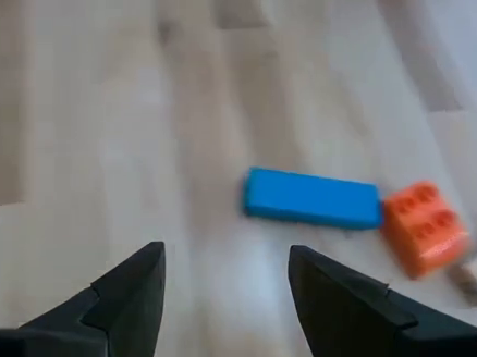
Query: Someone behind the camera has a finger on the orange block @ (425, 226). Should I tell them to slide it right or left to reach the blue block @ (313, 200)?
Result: left
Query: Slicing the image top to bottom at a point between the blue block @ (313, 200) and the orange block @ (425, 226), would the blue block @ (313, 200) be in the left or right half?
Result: left
